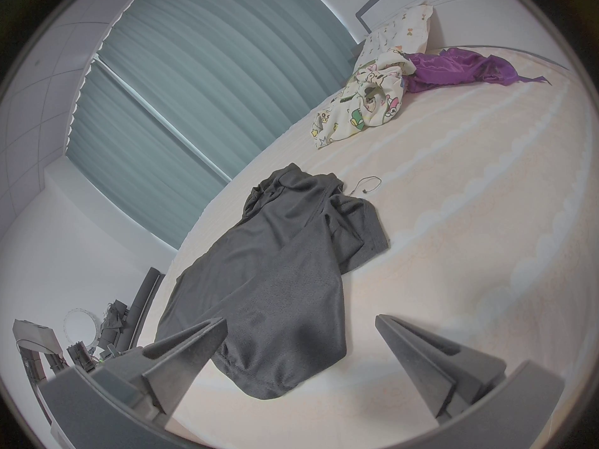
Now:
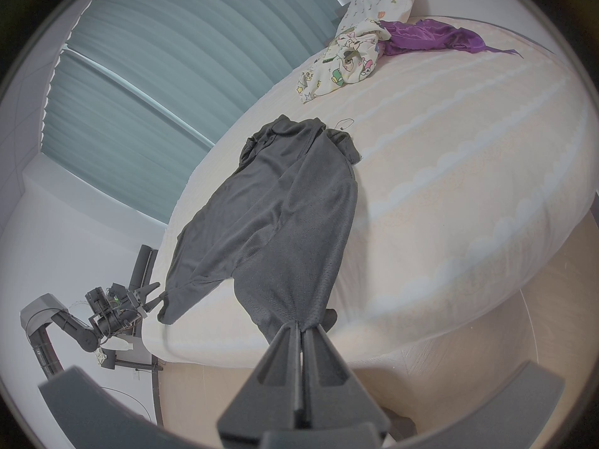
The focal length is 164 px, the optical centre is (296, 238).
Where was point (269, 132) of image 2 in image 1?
[276, 182]
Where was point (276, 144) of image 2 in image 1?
[283, 199]
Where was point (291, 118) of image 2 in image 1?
[302, 168]
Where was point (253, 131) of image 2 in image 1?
[262, 177]
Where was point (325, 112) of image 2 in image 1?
[342, 163]
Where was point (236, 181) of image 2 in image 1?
[237, 236]
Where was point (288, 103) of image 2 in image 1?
[302, 147]
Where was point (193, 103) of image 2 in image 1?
[214, 137]
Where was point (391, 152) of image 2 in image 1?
[440, 246]
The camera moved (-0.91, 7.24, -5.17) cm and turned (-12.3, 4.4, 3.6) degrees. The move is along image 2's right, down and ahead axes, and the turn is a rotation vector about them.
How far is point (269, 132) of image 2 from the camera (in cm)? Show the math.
Match in image 1: (276, 182)
Lens distortion: too large to triangulate
Estimated depth ≈ 33.2 cm
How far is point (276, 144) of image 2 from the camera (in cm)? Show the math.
Match in image 1: (283, 199)
Lens distortion: too large to triangulate
Estimated depth ≈ 31.6 cm
